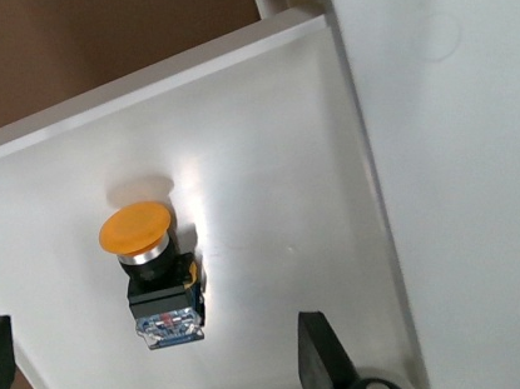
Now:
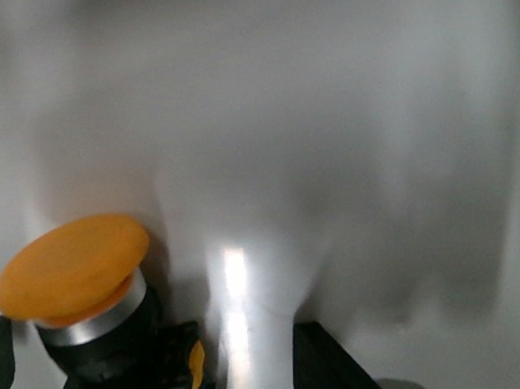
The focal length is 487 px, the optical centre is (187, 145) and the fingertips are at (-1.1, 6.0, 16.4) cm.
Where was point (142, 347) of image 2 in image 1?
[168, 264]
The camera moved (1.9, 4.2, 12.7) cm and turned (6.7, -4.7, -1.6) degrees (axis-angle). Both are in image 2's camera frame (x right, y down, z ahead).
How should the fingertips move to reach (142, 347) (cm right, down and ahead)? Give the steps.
Same point in image 1: (168, 264)
Lens distortion: small
Without the rotation = (168, 264) rotated by (-6.7, 4.7, 1.6) degrees = (204, 326)
Disparity in x = 204 - 142 = 62 px
Pixels from centre = 204 - 187 = 17 px
Depth = (focal length * move right - pixels from centre * move ahead) / disparity = (487 * 1.9 - 17 * 12.7) / 62 = (925.3 - 215.9) / 62 = 709.4 / 62 = 11.4 cm
Right of the camera = (x - centre x) * depth / focal length = (142 - 187) * 11.4 / 487 = -1.1 cm
Down from the camera = (y - centre y) * depth / focal length = (347 - 145) * 11.4 / 487 = 4.7 cm
From the fingertips = (right, down, depth) - fingertips = (-1.1, 4.7, 11.4) - (-1.1, 6.0, 16.4) = (0.0, -1.3, -5.0) cm
If I closed now, would that point be between the fingertips? maybe
